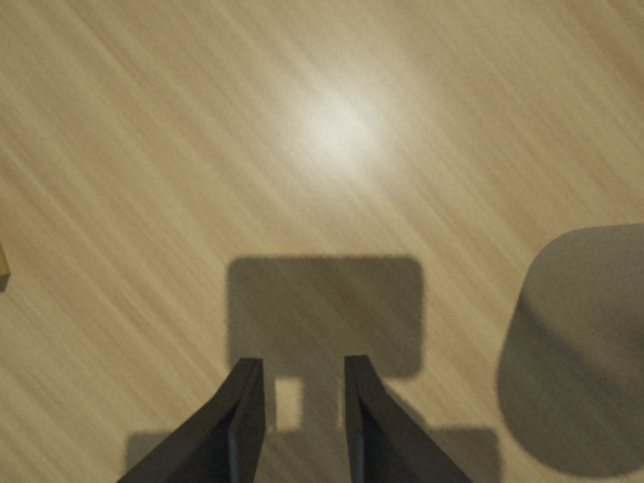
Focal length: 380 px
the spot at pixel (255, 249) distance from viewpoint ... 0.135 m.
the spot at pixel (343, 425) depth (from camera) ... 0.139 m.
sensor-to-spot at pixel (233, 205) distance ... 0.134 m.
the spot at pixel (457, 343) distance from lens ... 0.135 m.
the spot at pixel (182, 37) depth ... 0.130 m.
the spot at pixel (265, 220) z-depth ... 0.134 m.
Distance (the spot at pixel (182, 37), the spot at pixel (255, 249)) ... 0.077 m.
